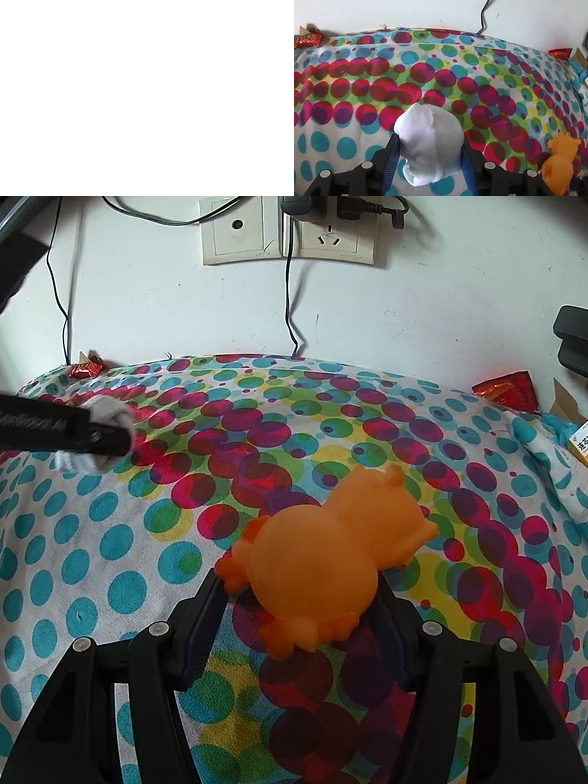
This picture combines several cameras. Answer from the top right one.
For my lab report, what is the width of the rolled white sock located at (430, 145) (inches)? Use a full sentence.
The breadth of the rolled white sock located at (430, 145) is about 1.9 inches.
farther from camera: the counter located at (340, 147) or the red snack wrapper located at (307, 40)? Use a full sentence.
Between the red snack wrapper located at (307, 40) and the counter located at (340, 147), the one that lies farther from the camera is the red snack wrapper.
